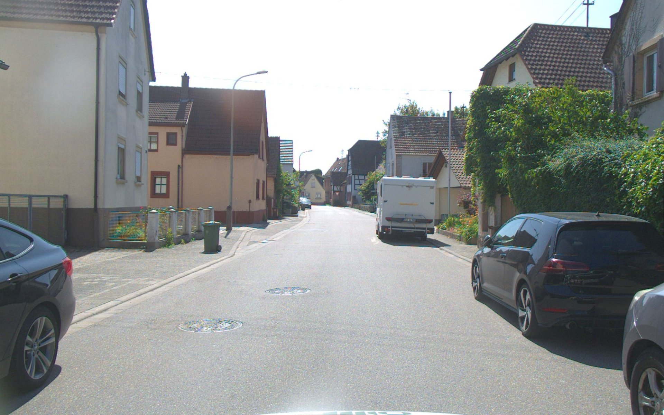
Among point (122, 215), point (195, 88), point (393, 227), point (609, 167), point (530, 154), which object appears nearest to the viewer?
point (609, 167)

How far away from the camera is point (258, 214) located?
38721 mm

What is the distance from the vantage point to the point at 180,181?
36.5 meters

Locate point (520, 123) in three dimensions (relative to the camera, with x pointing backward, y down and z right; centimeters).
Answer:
(-1328, -182, 435)

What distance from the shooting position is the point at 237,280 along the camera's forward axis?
1146 cm

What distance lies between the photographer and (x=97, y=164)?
17.1 metres

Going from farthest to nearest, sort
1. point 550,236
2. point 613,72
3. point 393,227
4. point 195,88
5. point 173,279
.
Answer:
point 195,88 > point 393,227 > point 613,72 > point 173,279 > point 550,236

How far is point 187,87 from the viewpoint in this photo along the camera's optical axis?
128ft

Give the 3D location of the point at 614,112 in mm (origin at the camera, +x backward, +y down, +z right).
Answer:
(-15510, -2412, 7687)

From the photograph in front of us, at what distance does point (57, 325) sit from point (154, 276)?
722 centimetres

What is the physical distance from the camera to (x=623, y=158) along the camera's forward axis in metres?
9.42

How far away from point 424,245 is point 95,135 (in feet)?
41.3

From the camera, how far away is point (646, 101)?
1391cm

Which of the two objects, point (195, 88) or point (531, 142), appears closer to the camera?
point (531, 142)

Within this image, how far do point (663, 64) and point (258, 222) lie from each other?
95.8 feet

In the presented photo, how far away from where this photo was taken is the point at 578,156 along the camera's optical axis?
10259 millimetres

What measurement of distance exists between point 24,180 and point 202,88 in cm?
2384

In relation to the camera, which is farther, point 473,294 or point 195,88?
point 195,88

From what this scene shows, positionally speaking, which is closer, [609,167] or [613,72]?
[609,167]

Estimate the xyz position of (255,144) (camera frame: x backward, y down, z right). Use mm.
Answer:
(-37288, -3776, -5491)

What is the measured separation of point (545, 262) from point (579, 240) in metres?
0.46

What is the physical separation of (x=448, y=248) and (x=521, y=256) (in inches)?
531

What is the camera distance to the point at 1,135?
662 inches
